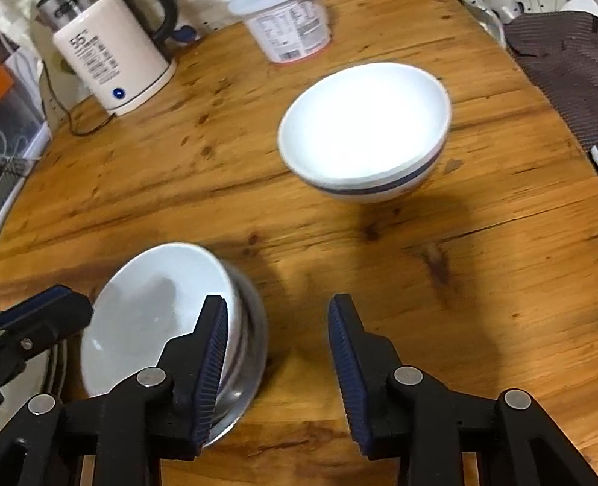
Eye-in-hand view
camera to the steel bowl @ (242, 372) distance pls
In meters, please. Measured from the camera, the steel bowl @ (242, 372) is 0.18 m away.
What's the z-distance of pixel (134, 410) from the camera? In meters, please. Along the camera's viewing axis, pixel (134, 410) is 0.07 m out.
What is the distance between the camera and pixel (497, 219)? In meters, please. The range from the camera to pixel (497, 219) is 0.21 m.
